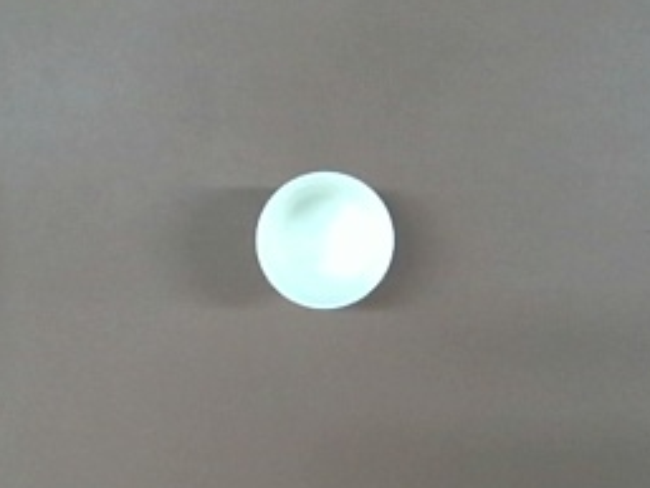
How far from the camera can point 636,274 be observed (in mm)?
648

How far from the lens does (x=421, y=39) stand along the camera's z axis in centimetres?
63.1

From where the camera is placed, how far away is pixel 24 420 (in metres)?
0.632

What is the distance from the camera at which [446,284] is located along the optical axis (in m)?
0.642

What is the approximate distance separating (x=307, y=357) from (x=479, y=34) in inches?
9.18

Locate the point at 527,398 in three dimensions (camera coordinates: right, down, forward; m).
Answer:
(0.131, 0.101, 0.649)

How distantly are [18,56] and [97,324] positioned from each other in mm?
179

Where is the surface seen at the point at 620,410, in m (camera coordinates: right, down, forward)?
(0.192, 0.110, 0.653)

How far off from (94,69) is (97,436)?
0.239m

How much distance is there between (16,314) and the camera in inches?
24.70

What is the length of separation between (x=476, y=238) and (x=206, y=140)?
185 mm

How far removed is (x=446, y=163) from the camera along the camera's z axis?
0.637 meters

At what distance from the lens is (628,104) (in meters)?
0.641

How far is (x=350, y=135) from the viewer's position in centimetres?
63.2

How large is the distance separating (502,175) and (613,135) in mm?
75

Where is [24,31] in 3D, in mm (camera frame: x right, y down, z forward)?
(-192, -135, 616)

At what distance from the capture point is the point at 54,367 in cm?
63.1

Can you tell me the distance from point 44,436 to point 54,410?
0.019 metres
